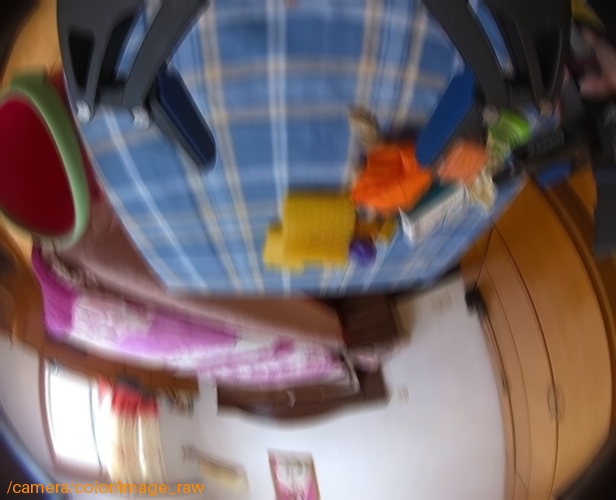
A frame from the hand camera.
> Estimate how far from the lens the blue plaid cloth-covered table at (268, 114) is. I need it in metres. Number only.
0.17
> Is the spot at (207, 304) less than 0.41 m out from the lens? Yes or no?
No
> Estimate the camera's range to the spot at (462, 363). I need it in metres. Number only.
1.41
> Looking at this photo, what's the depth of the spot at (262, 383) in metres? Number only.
1.98
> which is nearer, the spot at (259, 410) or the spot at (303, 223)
spot at (303, 223)
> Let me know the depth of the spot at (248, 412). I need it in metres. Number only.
2.07
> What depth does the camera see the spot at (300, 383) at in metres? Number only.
1.90
